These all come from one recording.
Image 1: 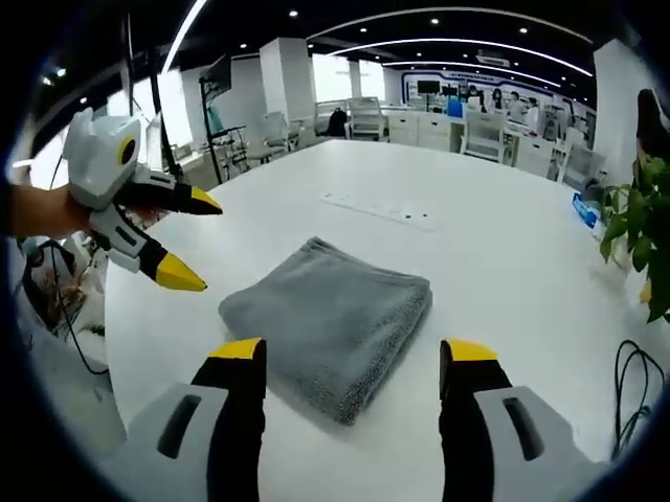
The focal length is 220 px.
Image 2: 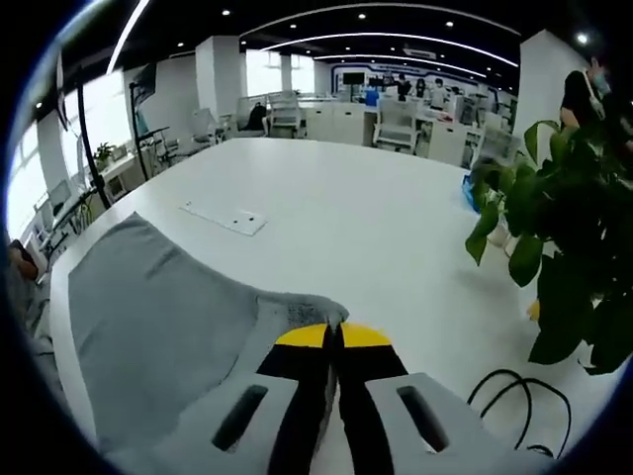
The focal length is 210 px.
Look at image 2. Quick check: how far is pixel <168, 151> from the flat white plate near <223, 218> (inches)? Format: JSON {"value_in": 117.5}
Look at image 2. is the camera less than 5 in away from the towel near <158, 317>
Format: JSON {"value": false}
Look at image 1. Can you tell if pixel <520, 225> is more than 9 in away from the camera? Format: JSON {"value": true}
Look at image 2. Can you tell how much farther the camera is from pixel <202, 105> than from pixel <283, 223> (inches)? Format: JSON {"value_in": 113.6}
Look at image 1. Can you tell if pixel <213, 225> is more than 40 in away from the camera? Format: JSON {"value": false}
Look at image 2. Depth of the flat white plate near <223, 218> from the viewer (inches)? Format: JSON {"value_in": 16.2}
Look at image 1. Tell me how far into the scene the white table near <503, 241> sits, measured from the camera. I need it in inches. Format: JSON {"value_in": 12.8}
